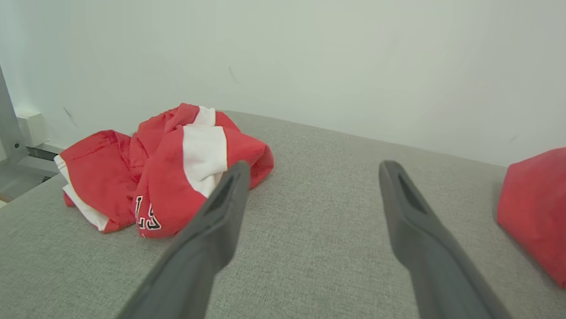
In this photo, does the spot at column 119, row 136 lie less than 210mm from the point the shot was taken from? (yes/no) No
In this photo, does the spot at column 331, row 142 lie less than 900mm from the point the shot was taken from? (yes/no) Yes
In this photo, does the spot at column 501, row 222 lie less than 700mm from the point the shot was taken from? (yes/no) Yes
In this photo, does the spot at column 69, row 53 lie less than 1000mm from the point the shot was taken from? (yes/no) Yes
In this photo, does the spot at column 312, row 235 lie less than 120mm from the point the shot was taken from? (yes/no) No
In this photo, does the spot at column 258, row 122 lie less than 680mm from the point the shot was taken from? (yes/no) Yes
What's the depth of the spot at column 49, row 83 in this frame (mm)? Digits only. 834
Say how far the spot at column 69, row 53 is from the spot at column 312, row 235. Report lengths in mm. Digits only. 800
